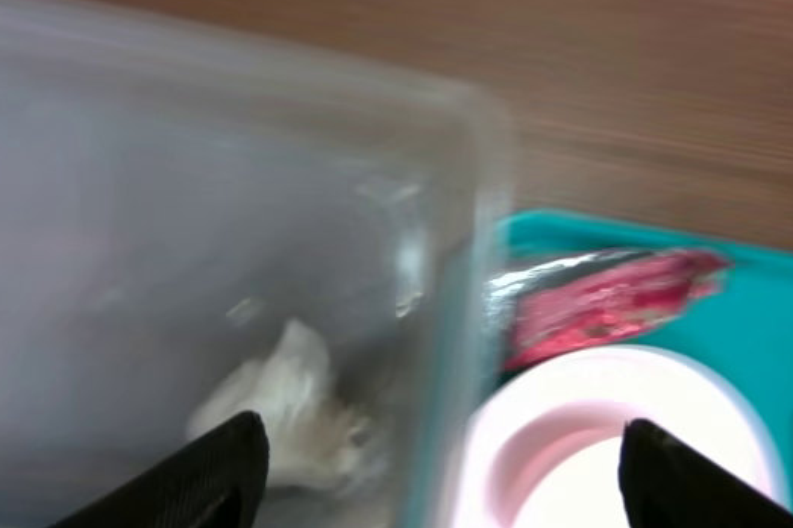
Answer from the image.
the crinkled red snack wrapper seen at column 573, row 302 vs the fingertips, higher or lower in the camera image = higher
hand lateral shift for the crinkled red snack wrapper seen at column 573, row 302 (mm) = right 63
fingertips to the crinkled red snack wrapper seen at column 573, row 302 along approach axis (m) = 0.14
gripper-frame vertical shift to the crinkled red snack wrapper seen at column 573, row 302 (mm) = down 51
